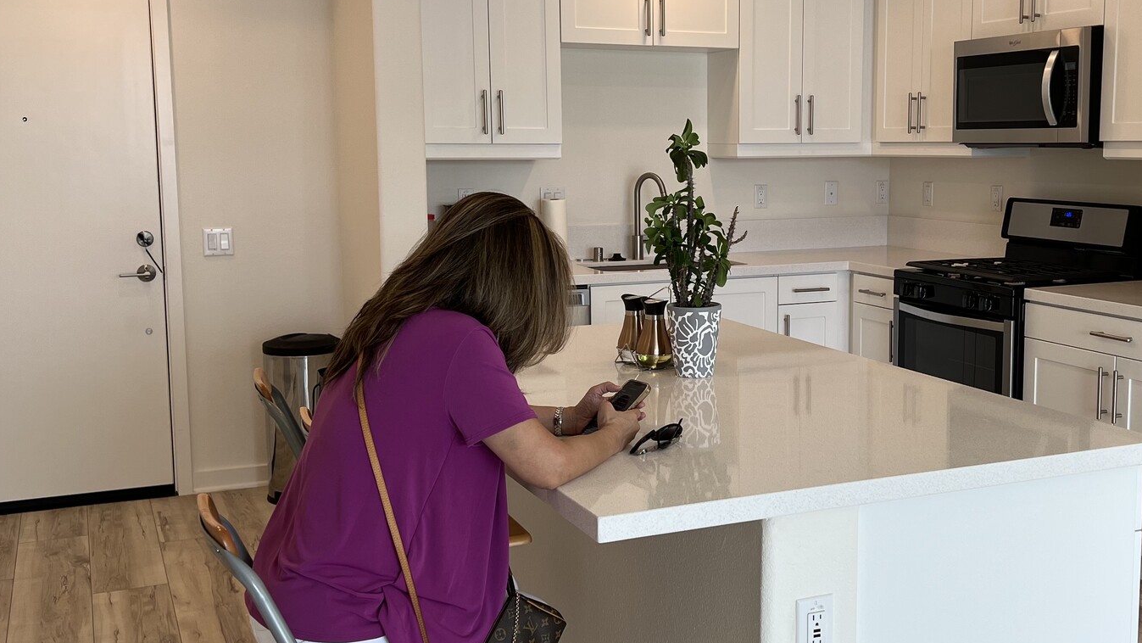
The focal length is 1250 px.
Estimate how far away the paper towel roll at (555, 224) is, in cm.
505.1
